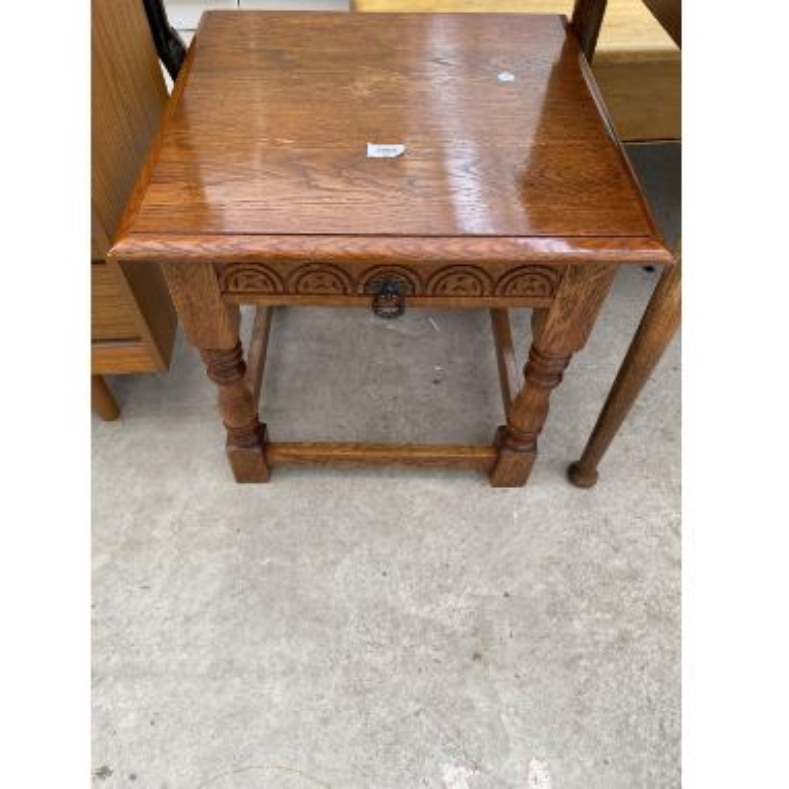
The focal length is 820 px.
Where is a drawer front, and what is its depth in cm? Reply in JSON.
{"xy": [405, 275], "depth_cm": 84.0}
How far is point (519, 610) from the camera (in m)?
1.069
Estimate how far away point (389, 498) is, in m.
1.172
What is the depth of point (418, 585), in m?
1.088
